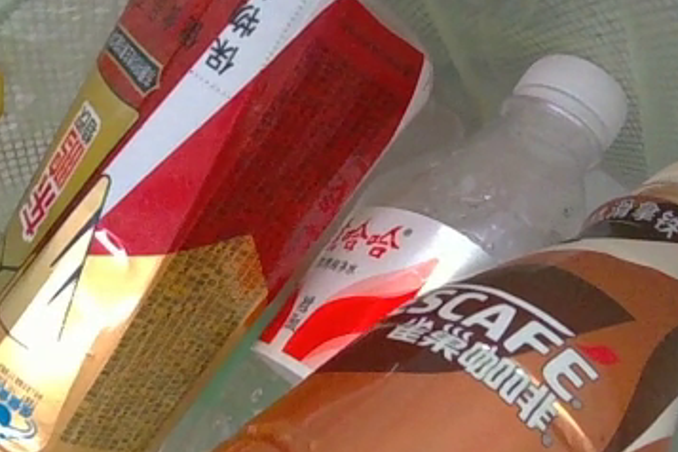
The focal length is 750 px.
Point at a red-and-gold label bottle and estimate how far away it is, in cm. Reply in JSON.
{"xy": [171, 200], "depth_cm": 15.9}
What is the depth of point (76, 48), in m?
0.214
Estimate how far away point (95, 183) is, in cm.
16.4
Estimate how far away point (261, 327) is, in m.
0.189
